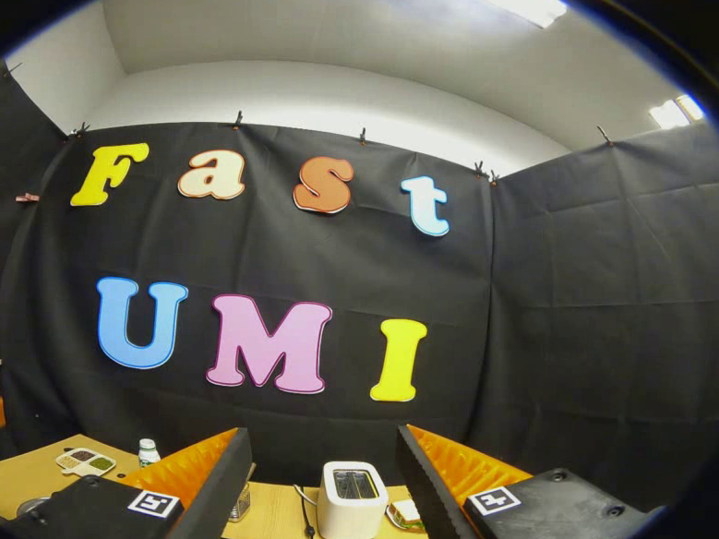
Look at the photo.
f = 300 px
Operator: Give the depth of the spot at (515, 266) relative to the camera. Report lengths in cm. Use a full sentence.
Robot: From the lens, the spot at (515, 266) is about 113.1 centimetres away.
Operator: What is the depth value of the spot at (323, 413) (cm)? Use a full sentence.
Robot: Relative to the camera, the spot at (323, 413) sits at a depth of 84.0 centimetres.
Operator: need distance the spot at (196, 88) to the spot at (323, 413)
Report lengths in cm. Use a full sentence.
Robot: The segment joining the spot at (196, 88) and the spot at (323, 413) has a length of 209.3 centimetres.
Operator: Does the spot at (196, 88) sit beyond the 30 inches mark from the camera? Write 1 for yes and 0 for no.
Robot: 1
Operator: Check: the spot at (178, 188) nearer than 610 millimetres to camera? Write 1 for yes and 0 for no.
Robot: 0
